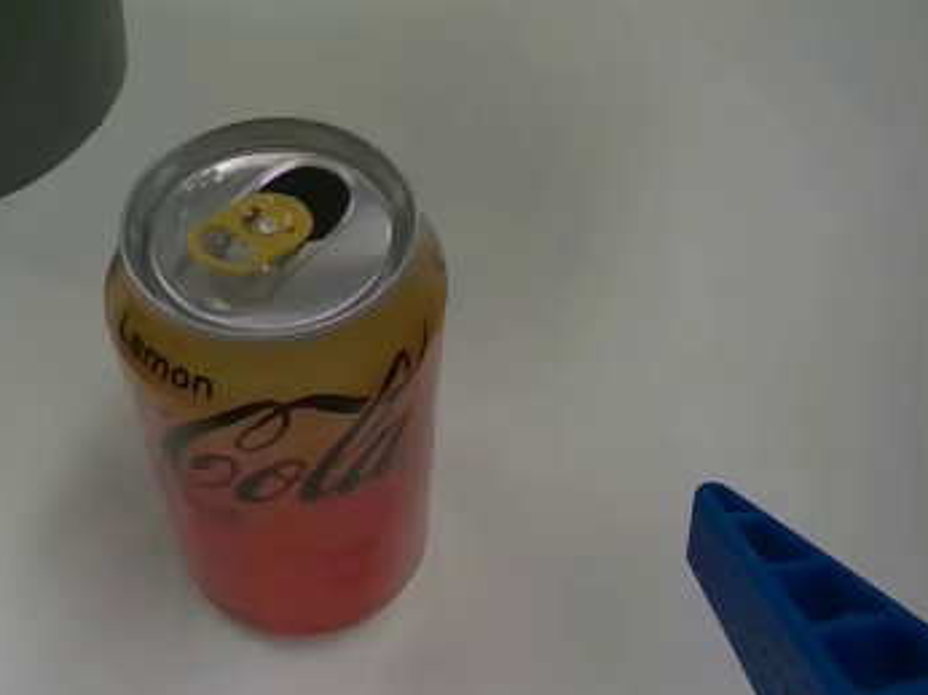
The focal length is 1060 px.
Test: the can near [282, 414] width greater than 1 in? Yes
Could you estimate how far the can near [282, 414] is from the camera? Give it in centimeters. It's 18.4 cm away.
